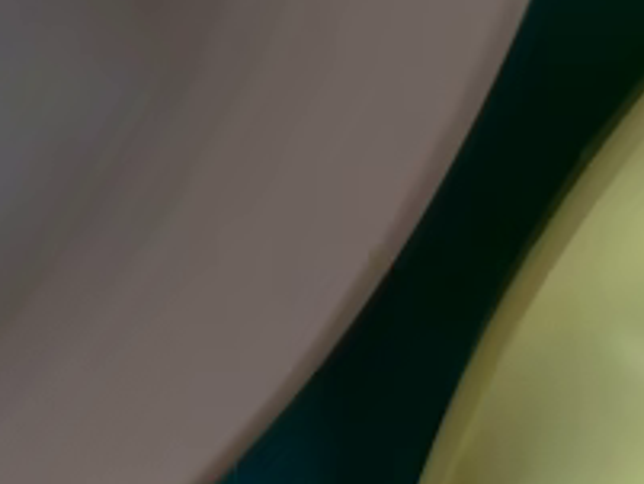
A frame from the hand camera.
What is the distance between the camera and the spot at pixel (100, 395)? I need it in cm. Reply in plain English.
Relative to the camera, the spot at pixel (100, 395) sits at a depth of 7.3 centimetres.
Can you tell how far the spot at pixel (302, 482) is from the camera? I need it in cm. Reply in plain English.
As far as I can tell, the spot at pixel (302, 482) is 9.8 centimetres from the camera.
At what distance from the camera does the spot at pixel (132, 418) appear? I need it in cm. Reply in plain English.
From the viewpoint of this photo, the spot at pixel (132, 418) is 7.1 centimetres away.
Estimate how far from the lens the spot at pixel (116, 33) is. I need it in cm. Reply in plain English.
The distance between the lens and the spot at pixel (116, 33) is 7.4 centimetres.
